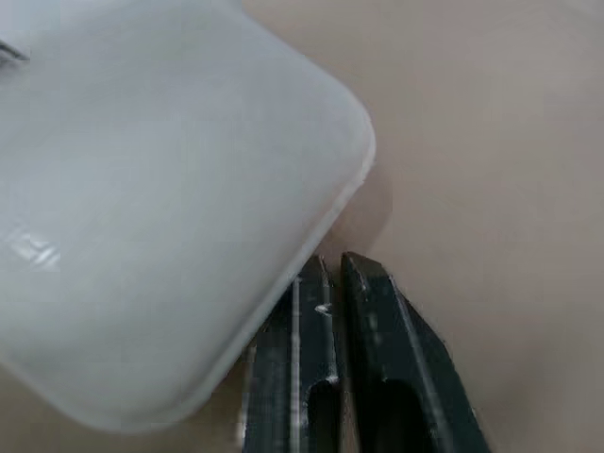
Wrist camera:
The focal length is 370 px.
What distance separates the spot at pixel 459,312 from the camera? In millimetres, please. 93
The spot at pixel 195,310 is how far from the camera? In millimetres, please. 67
How far is the spot at pixel 476,283 beyond the spot at pixel 106,254 as seen from the camera? In millimetres, please. 26
How far back from the lens is the spot at pixel 92,311? In millimetres, please. 67
Estimate, in the real 3D scene, the distance from the spot at pixel 502,299 to the spot at pixel 195,310. In millimetres, please. 77
In this picture, how far from the camera is the spot at pixel 502,299? In millimetres, please. 95
